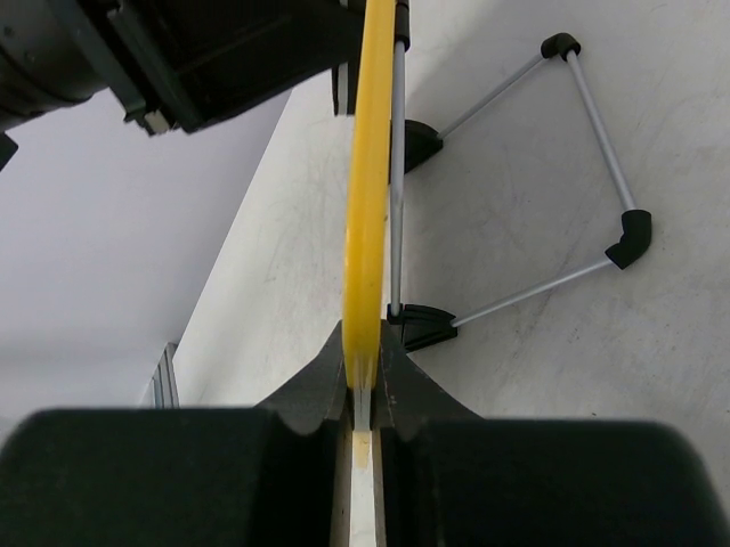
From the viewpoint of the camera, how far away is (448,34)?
0.374 metres

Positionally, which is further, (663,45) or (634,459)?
(663,45)

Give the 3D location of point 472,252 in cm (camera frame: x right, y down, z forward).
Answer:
(6.4, -1.6, 26.9)

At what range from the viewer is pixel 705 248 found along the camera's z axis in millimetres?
170

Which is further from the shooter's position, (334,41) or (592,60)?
(592,60)

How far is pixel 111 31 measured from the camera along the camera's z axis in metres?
0.160

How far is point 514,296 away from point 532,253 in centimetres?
2.5

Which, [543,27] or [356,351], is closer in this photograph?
[356,351]

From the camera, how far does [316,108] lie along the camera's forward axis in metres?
0.579

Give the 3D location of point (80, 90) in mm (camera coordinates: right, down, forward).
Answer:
(-124, -82, 190)

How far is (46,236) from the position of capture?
662mm

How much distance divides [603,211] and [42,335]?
2.674 feet

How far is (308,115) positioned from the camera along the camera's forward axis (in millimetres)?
596

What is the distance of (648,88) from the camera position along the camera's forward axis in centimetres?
21.0

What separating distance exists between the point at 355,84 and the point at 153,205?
621 mm

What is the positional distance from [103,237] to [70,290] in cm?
10.1

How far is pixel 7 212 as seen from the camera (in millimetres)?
632

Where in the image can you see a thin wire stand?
(602, 144)
